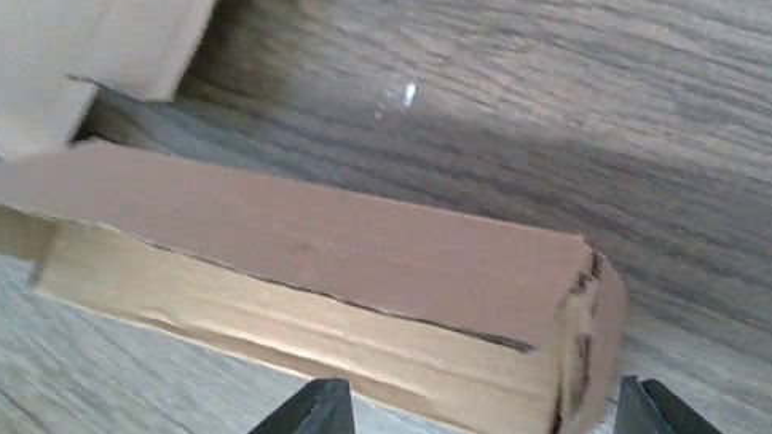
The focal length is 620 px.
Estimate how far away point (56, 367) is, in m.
0.308
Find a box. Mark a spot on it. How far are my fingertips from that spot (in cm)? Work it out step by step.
Where the fingertips would meet: at (484, 416), depth ≈ 9.5 cm
Box: at (319, 289), depth ≈ 12.5 cm
Forward = object depth - fingertip depth = 12.5 - 9.5 = 3.0 cm
Right of the fingertips ≈ -3.3 cm
Down from the fingertips ≈ -1.5 cm
Distance = √(forward² + right² + down²) = √(3.0² + (-3.3)² + (-1.5)²) = 4.7 cm
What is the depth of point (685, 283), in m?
0.231
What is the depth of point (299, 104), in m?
0.304
